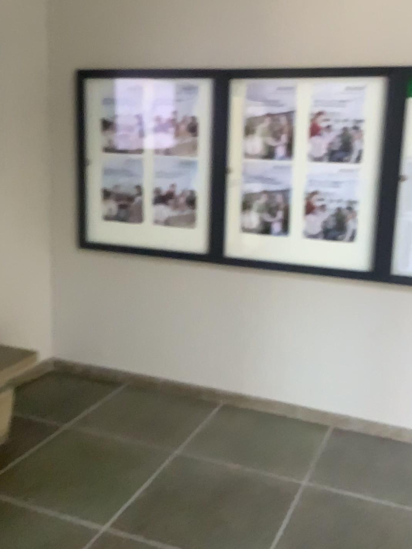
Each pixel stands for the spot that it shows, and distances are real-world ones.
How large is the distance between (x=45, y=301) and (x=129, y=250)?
2.53 feet

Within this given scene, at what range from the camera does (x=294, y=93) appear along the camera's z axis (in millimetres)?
3360

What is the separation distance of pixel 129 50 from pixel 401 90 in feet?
5.35

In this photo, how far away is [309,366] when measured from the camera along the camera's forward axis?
3.66 meters

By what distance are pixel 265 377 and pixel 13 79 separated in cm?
233

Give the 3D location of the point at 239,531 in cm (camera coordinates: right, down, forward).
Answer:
(14, 107, 266)

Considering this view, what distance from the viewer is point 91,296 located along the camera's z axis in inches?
164

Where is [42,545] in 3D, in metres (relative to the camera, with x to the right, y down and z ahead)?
(-0.65, 1.07, 2.55)

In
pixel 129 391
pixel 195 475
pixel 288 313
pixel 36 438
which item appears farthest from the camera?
pixel 129 391

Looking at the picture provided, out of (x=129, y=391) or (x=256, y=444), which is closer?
(x=256, y=444)

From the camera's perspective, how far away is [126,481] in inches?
118

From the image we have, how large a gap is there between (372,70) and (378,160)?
0.47m

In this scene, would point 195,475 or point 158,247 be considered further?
point 158,247

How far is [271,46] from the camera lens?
3373 mm

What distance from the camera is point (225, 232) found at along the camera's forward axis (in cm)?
369

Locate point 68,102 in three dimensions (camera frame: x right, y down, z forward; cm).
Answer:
(-88, -111, 397)

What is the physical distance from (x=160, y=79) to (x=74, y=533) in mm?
2454

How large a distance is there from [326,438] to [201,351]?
92 centimetres

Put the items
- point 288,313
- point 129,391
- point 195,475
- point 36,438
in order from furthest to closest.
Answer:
1. point 129,391
2. point 288,313
3. point 36,438
4. point 195,475

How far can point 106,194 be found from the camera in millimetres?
3992

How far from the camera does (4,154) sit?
3698 millimetres

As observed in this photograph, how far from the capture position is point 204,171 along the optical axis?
367 centimetres
